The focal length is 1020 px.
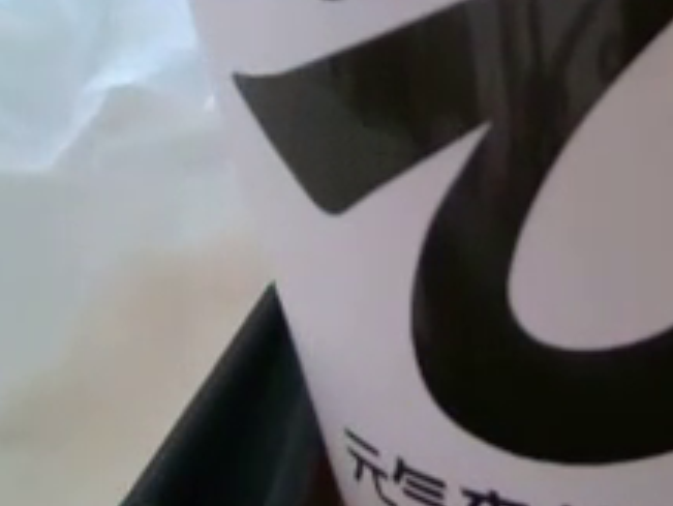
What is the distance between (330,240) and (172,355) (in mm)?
71

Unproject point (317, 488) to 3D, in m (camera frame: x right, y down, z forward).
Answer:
(-0.001, 0.020, 0.088)

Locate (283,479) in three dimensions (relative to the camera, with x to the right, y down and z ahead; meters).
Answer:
(-0.004, 0.019, 0.087)

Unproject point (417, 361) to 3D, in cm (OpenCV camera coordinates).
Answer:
(0.6, 0.7, 6.8)

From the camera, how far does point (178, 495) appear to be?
0.286 feet

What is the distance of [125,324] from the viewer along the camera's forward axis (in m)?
0.128

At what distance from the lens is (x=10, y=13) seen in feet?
0.351

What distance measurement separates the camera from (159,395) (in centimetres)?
13.8

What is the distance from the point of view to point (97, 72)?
4.40 inches

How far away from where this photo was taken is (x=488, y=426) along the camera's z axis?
6.8cm

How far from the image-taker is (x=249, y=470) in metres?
0.091

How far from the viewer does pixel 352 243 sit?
0.222 ft

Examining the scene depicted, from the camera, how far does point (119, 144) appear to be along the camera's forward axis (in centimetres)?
11.5
